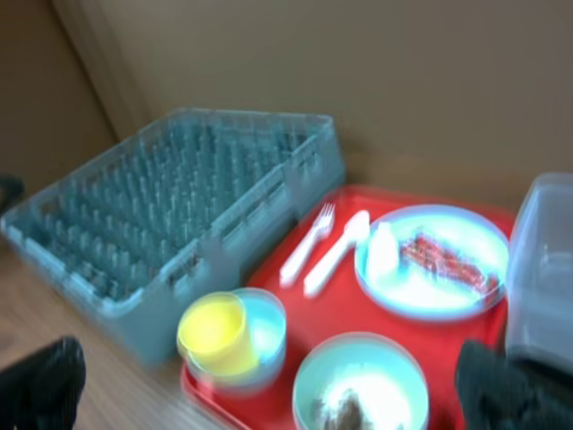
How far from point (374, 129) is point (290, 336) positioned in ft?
1.417

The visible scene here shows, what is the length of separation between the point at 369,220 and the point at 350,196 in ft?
0.254

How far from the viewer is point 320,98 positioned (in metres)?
0.754

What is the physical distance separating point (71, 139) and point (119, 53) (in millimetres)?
262

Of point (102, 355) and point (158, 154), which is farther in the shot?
point (158, 154)

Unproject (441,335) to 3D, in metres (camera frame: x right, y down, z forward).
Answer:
(0.168, 0.131, 0.429)

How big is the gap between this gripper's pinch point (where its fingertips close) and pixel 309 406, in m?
0.329

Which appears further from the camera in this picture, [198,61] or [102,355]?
[198,61]

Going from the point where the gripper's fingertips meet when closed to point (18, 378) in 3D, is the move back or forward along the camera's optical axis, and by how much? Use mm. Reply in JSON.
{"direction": "back", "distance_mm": 26}

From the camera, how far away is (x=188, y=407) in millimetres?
432

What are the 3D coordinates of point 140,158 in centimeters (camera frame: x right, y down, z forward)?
(-34.7, -13.5, 90.1)

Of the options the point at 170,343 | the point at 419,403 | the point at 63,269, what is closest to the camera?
the point at 419,403

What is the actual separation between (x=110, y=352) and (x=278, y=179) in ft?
1.139

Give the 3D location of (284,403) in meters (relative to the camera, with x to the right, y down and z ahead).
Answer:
(-0.002, 0.198, 0.408)

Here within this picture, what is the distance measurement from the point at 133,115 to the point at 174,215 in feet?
1.677

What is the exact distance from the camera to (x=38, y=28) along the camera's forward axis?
0.850 m

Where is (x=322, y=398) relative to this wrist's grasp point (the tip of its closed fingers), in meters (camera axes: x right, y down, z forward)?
(0.041, 0.152, 0.300)

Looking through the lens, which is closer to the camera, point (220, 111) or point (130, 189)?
point (130, 189)

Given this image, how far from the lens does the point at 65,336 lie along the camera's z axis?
576 millimetres

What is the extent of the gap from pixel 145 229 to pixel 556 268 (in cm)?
62.4

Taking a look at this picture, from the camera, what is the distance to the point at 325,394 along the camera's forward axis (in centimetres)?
39.8

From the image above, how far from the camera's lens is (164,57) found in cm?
93.4

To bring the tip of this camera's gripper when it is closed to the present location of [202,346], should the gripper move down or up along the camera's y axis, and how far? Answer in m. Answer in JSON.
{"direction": "down", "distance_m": 0.103}

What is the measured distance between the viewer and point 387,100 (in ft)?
2.229

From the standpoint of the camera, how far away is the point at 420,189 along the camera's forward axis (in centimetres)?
64.0

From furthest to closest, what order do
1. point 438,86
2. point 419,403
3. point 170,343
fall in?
point 438,86 > point 170,343 > point 419,403

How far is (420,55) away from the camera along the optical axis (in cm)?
60.2
